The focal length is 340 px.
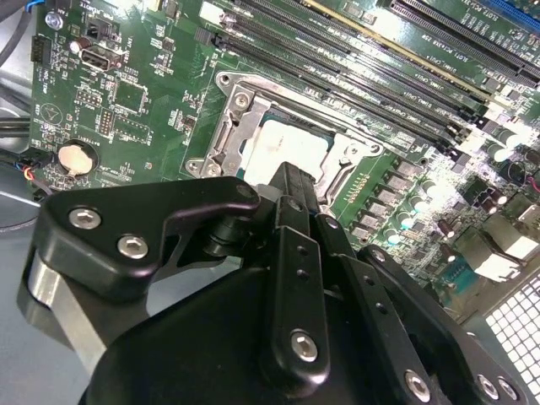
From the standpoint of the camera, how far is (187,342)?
0.063 metres

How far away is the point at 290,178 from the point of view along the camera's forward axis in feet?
0.501

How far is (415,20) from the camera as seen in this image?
15.6cm

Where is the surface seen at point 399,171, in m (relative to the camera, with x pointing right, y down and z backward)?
(0.078, -0.017, -0.200)

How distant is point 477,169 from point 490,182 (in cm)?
1.4

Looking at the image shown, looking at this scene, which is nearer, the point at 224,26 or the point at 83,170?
the point at 224,26

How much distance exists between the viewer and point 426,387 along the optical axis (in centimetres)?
6.7

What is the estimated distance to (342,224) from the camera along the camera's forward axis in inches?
8.89

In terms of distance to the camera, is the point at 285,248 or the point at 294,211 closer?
the point at 285,248

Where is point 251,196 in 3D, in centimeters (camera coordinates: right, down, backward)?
(-0.6, -0.1, -11.5)

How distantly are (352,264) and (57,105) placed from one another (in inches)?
7.28

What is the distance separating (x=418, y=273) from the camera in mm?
251

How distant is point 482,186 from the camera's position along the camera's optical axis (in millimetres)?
203

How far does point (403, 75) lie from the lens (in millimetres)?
175

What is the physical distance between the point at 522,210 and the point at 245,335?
211 mm

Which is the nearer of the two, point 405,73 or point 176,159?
point 405,73

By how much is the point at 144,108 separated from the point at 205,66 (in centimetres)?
4.3
